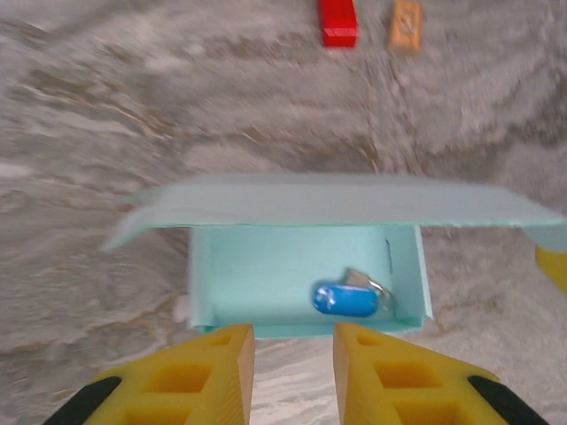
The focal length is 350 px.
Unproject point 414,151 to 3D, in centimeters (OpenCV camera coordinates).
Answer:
(11.5, -5.6, 31.6)

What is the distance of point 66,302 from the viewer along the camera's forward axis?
24.5 cm

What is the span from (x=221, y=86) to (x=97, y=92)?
0.108 metres

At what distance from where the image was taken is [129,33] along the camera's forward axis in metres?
0.324

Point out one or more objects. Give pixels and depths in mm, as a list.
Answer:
- paper box (266,266): 267 mm
- worktop (133,133): 292 mm

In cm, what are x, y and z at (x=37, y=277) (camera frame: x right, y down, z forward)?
(-18.0, 4.6, 24.8)

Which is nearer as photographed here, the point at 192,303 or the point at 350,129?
the point at 192,303

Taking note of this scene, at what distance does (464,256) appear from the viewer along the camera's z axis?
0.948 feet

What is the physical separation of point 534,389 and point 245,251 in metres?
0.242

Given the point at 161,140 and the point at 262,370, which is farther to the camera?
the point at 161,140

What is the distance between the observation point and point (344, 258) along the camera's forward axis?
10.81 inches

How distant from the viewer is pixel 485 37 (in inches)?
14.66

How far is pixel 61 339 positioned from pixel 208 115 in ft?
0.672

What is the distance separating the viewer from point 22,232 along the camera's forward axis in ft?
0.841

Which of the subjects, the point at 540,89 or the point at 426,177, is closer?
the point at 426,177

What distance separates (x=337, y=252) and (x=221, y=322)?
0.103 metres

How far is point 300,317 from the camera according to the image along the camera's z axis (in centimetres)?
25.7

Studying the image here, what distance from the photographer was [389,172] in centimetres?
30.7
